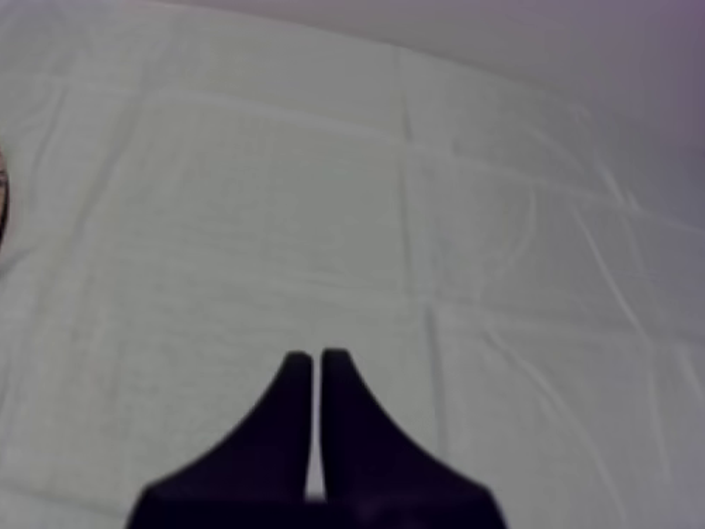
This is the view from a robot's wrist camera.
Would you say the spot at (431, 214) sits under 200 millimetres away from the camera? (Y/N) N.
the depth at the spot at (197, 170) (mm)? It's about 392 millimetres away.
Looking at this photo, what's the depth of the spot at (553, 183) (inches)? I'd say 19.7 inches.
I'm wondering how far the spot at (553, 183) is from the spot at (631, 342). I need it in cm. I'd say 18.2 centimetres.
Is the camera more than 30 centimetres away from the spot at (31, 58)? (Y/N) Y.
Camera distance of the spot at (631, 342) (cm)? 38.5 centimetres, roughly.
